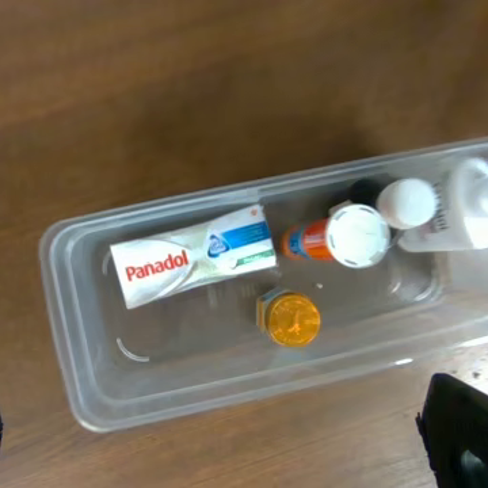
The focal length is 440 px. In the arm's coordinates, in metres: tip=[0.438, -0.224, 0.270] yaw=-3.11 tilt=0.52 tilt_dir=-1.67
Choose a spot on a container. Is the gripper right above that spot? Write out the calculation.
Container: pixel (167, 359)
Going straight down, the gripper lands at: (188, 302)
Error right in the picture ≈ -0.017 m
Error up in the picture ≈ -0.049 m
Picture right, in the arm's axes = (cos(yaw), sin(yaw)) = (cos(-3.11), sin(-3.11)) = (-1.000, -0.032)
Picture up, in the arm's axes = (-sin(yaw), cos(yaw)) = (0.032, -1.000)
Move = error right · picture right + error up · picture up = -0.017 · (-1.000, -0.032) + (-0.049) · (0.032, -1.000) = (0.015, 0.050) m
New position = tip + move = (0.438, -0.224) + (0.015, 0.050) = (0.453, -0.174) m
Length of the move = √(0.015² + 0.050²) = 0.052 m
Lined up (within 0.02 m)? 0.052 ≥ 0.02, so no
